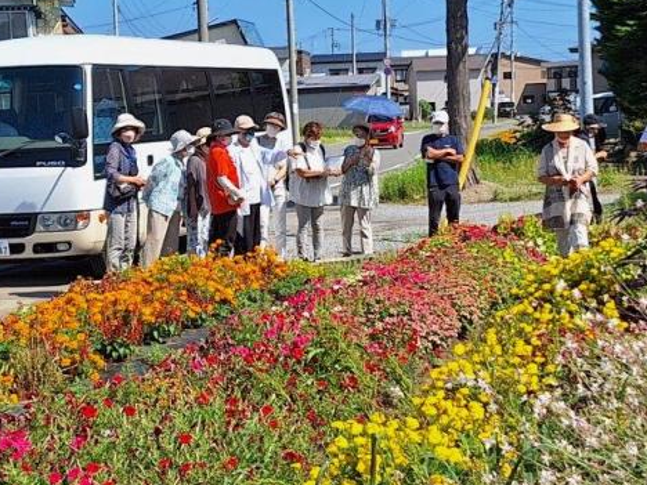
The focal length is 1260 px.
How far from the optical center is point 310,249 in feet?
49.5

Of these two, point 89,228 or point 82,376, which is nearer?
point 82,376

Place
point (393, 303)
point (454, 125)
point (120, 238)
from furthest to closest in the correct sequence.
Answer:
1. point (454, 125)
2. point (120, 238)
3. point (393, 303)

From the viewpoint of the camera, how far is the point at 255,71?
18769 millimetres

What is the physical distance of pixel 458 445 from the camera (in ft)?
14.9

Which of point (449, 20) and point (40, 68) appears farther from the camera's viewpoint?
point (449, 20)

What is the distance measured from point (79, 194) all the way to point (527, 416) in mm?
10055

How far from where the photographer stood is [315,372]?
695cm

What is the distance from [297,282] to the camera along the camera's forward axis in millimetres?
9553

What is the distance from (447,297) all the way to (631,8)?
1997cm

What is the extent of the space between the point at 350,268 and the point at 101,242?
4176mm

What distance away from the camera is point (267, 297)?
9108 mm

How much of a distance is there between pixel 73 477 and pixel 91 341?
259cm

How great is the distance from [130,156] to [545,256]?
14.2ft

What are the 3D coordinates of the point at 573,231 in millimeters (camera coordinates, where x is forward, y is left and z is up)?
(10132, -1998, 89)

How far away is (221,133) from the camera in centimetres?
1245

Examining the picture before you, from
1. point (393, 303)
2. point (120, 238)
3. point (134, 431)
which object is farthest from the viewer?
point (120, 238)

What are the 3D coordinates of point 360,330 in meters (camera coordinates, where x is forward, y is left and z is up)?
(7.51, -0.22, -0.52)

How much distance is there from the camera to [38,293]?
45.3 feet

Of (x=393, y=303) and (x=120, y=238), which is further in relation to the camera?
(x=120, y=238)

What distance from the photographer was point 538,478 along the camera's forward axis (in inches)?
147

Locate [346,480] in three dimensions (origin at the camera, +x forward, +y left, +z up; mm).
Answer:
(4288, -77, -803)

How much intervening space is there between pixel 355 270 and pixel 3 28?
3903cm
